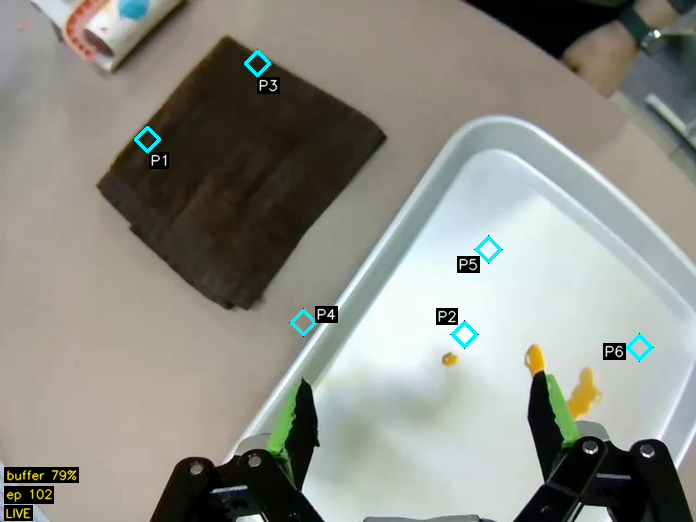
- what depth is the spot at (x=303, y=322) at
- 24.8 centimeters.
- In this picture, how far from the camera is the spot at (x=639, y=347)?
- 23.8 centimeters.
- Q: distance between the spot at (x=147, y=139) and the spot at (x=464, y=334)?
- 26.4 centimeters.
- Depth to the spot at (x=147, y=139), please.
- 26.1 centimeters.
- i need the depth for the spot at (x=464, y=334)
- 24.4 centimeters.
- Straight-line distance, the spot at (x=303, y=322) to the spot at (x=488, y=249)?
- 13.0 centimeters.
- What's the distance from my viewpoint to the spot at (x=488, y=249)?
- 25.2 centimeters.
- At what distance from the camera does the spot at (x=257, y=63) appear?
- 27.0 centimeters.
